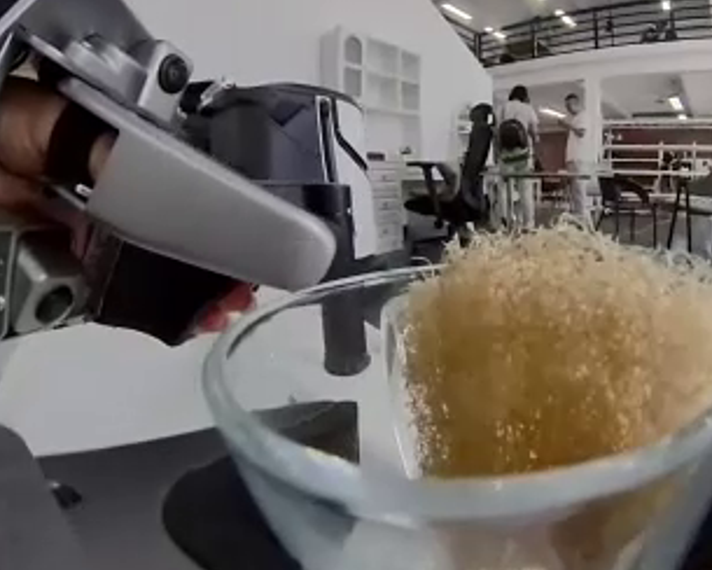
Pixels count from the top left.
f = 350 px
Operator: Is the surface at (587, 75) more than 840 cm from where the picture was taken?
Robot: No.
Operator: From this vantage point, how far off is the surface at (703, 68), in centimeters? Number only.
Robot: 264.1
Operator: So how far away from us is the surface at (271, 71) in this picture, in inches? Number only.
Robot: 99.0
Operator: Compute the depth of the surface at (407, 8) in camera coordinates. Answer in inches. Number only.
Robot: 117.7
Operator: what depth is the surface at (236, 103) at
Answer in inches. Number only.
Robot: 56.7
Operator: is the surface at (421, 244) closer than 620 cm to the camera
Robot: Yes.
